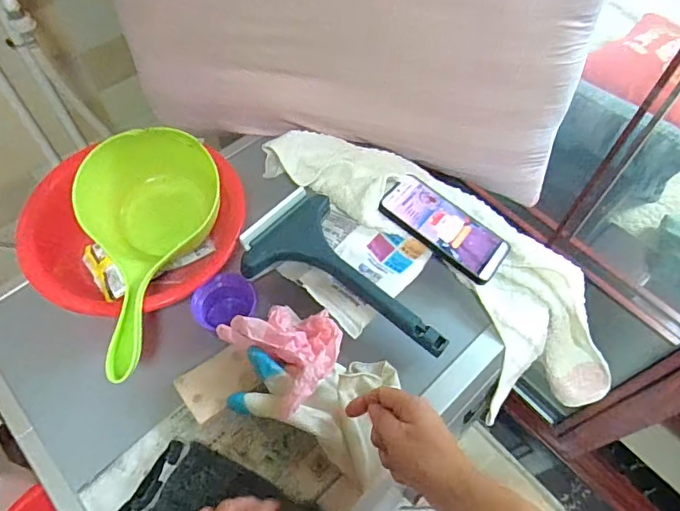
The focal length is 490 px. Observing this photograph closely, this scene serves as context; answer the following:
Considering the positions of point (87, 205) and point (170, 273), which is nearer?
point (87, 205)

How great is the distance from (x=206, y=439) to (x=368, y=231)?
0.29 m

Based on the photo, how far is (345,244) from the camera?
0.60m

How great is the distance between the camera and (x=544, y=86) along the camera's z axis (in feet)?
1.90

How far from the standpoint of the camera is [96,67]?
3.160 feet

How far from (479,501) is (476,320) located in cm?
25.4

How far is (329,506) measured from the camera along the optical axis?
1.616ft

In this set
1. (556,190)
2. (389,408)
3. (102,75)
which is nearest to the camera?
(389,408)

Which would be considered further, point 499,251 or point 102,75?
point 102,75

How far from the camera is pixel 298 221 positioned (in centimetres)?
58.0

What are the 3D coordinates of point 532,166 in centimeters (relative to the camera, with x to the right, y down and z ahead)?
(25.8, -11.9, 66.1)

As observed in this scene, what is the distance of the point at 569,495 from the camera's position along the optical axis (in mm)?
1258

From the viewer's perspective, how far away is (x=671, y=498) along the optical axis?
4.300ft

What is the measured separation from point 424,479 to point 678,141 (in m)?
0.84

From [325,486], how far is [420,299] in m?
0.24

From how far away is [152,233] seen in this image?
60.7cm

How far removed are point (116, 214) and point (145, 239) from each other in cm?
4.6

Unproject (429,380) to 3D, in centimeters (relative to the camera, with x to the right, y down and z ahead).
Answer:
(10.0, 14.1, 55.5)

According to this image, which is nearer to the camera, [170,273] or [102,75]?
[170,273]

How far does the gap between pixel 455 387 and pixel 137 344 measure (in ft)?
1.10

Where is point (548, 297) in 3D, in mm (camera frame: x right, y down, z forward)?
(249, 50, 588)

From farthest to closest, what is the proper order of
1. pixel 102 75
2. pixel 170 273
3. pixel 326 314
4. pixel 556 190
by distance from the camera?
pixel 556 190 > pixel 102 75 > pixel 170 273 > pixel 326 314

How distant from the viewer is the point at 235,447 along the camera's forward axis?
511 mm
